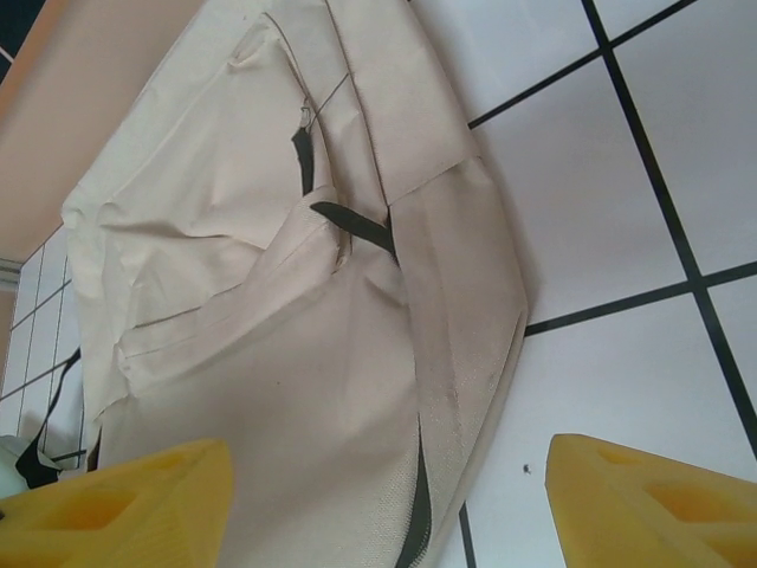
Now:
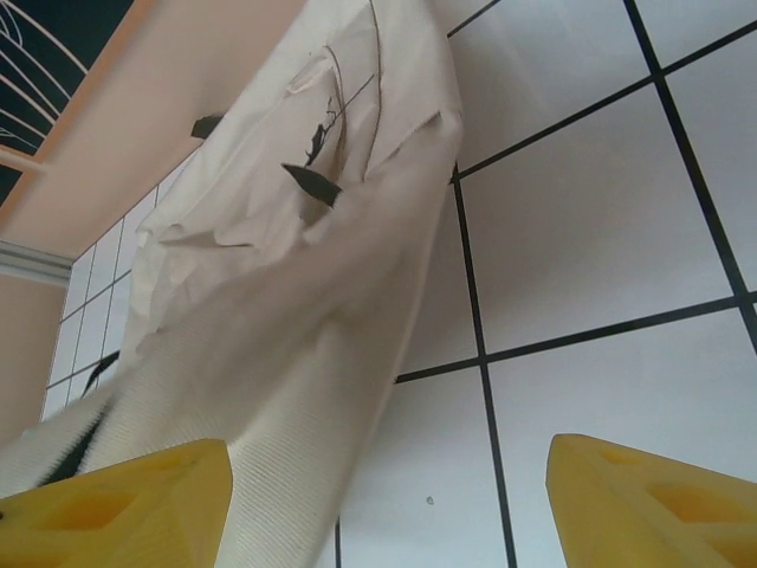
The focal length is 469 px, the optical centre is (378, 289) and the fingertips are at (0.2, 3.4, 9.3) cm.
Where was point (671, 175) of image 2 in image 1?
[622, 155]
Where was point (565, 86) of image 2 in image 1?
[517, 61]
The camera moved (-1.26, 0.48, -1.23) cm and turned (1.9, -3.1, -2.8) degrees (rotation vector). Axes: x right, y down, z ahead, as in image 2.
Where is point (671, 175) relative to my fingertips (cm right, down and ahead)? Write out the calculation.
In image 1: (622, 155)
Lens distortion: small, but there's too little parallax to triangulate reliably
Estimated depth ≈ 18.0 cm
Right of the camera ≈ 11.4 cm
Down from the camera ≈ -4.4 cm
From the fingertips = (right, down, depth) - fingertips = (11.4, -4.4, 18.0) - (0.2, 3.4, 9.3) = (11.2, -7.8, 8.7) cm
Between the fingers? no
